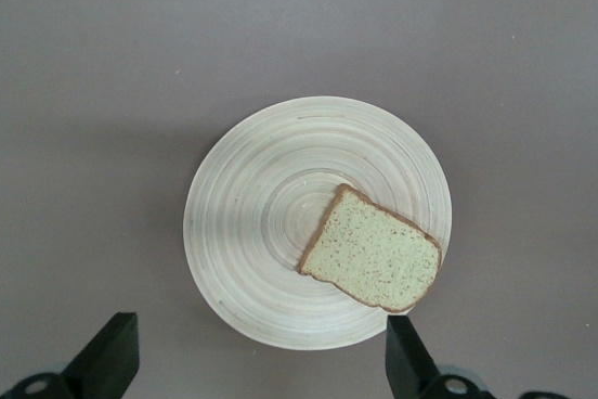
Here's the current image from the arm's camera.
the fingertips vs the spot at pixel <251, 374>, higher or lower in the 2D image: higher
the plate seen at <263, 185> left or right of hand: left
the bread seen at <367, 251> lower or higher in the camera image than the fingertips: higher
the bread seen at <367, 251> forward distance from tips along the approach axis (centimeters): 30.6
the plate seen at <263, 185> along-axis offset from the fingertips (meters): 0.308
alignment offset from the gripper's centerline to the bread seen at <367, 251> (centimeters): right 9.7, down 6.3
